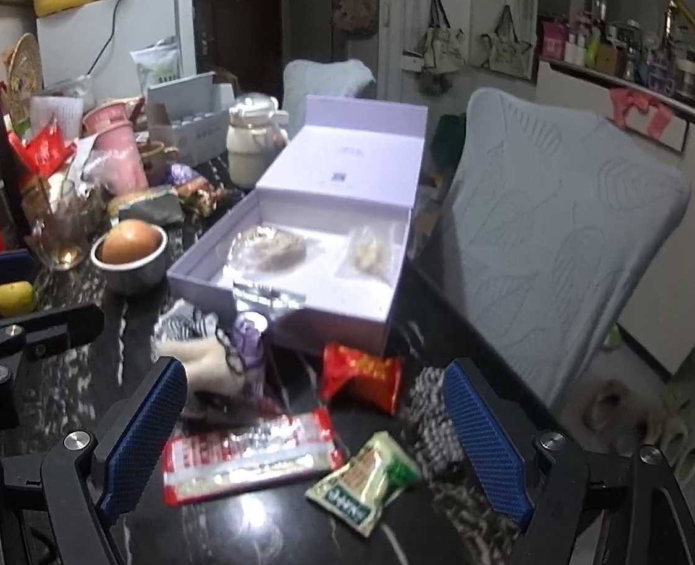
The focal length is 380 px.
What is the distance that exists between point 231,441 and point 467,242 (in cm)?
54.0

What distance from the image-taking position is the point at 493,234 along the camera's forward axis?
0.625 metres

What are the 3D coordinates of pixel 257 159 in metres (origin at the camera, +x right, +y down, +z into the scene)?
(-0.149, -0.204, 0.599)

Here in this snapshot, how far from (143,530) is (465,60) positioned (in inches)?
100.61

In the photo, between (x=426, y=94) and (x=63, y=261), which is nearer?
(x=63, y=261)

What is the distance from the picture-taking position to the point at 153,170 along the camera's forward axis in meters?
0.625

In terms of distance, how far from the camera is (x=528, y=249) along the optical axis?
1.863ft

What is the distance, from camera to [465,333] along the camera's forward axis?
15.33 inches

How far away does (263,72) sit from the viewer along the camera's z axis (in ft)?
11.386

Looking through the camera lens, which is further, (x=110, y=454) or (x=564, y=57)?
(x=564, y=57)

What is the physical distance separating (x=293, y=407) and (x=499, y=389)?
18.9 centimetres

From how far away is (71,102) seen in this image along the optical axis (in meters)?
0.516

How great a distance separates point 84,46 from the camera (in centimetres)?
75.9

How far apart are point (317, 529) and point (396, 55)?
217.7cm

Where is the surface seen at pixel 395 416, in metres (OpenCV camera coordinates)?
(0.041, 0.114, 0.307)

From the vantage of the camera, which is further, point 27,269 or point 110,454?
point 27,269

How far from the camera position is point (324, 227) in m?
0.526
